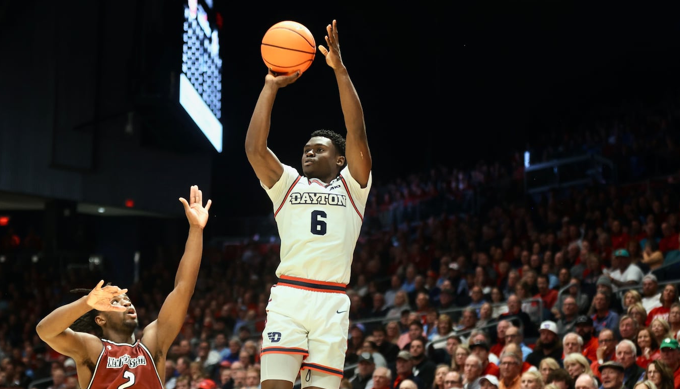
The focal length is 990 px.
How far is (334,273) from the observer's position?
5.79 m

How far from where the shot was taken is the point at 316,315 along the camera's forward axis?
18.6 feet

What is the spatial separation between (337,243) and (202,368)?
27.4 feet

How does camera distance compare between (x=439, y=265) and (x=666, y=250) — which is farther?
(x=439, y=265)

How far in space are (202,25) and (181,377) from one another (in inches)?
340

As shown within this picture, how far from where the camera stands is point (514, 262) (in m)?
16.6

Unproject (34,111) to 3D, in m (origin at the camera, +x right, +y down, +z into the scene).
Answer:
(-6.76, -1.84, 21.78)

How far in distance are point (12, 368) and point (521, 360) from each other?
9600 mm

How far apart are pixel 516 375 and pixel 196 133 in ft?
36.7

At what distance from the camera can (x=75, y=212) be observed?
22.9 metres

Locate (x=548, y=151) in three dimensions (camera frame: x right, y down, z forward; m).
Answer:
(4.56, -0.95, 21.94)

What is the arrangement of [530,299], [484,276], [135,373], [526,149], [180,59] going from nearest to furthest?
[135,373], [530,299], [484,276], [180,59], [526,149]

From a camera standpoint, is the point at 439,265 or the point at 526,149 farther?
the point at 526,149

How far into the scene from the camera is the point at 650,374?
8915mm

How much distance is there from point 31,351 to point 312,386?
13676 mm

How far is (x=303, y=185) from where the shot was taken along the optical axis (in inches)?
234

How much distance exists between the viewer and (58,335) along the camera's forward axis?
5.15 metres

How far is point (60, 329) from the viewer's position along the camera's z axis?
16.5ft

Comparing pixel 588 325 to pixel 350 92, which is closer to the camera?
pixel 350 92

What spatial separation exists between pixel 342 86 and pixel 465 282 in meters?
10.0

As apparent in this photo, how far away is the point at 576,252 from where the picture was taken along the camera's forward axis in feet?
48.8

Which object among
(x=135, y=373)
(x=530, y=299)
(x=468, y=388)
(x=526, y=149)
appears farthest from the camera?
(x=526, y=149)

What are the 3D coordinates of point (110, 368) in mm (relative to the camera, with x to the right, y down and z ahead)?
(-1229, 933, 5278)
